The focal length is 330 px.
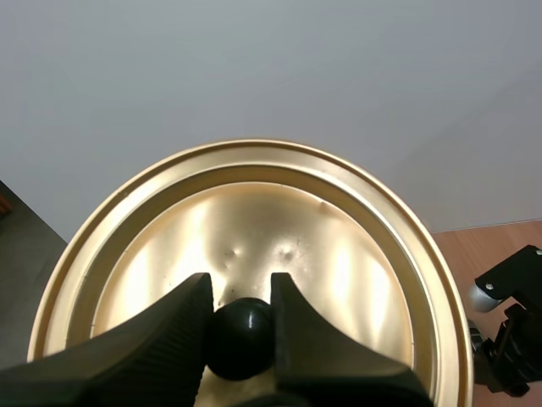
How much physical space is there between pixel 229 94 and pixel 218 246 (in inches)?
11.98

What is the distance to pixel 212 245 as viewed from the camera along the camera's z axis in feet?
0.511

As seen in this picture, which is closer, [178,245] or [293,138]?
[178,245]

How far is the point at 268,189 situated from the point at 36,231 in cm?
239.5

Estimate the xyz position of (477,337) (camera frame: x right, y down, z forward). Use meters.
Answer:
(0.271, 0.183, 0.441)

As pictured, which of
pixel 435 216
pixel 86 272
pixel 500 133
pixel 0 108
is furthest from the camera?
pixel 435 216

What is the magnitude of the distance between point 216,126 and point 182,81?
72mm

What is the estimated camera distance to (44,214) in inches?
21.96

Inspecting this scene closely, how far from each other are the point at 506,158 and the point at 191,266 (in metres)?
0.522

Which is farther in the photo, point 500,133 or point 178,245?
point 500,133

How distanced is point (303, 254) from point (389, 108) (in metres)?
0.344

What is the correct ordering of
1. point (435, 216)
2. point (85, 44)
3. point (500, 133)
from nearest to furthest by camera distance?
point (85, 44)
point (500, 133)
point (435, 216)

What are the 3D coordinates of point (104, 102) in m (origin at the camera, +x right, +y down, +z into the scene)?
(-0.220, -0.128, 0.417)

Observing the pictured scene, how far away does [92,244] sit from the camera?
0.147 m

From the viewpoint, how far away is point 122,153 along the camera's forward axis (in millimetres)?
473

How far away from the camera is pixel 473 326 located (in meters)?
0.467

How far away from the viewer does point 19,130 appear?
0.441 metres

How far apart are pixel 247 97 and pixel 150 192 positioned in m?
0.292

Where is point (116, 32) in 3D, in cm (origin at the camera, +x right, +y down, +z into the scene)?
(-17.7, -18.7, 35.9)

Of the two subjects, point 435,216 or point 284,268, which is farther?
point 435,216

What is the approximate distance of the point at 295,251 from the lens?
15.4cm

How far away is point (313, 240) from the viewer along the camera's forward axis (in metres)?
0.155

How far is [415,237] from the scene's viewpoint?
14.1cm
